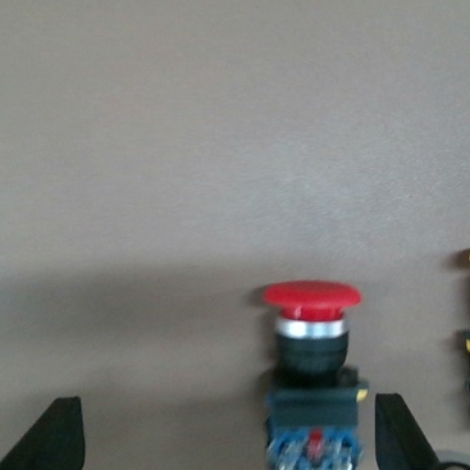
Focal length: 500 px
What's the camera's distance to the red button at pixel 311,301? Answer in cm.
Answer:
About 18.2 cm
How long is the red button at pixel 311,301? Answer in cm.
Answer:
About 3.5 cm
